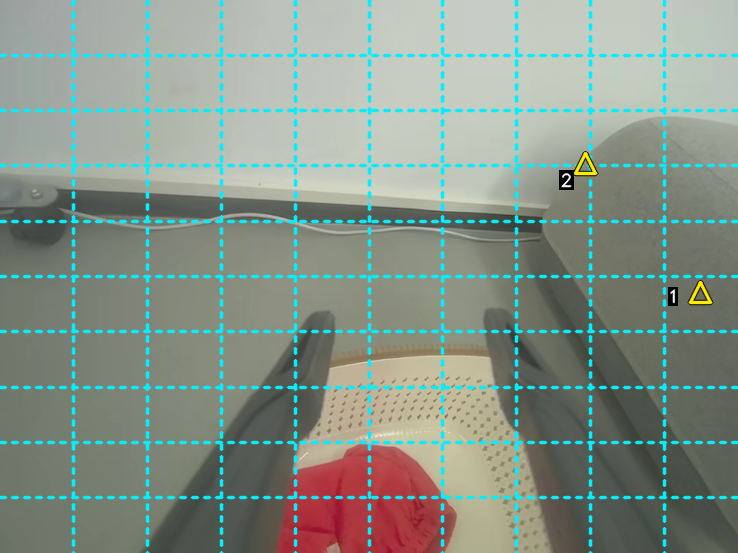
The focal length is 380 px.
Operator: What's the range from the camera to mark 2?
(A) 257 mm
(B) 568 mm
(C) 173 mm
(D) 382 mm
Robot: B
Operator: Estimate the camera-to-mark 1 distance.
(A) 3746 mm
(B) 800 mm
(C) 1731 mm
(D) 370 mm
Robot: D
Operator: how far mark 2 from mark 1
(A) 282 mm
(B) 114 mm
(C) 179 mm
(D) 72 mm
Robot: A
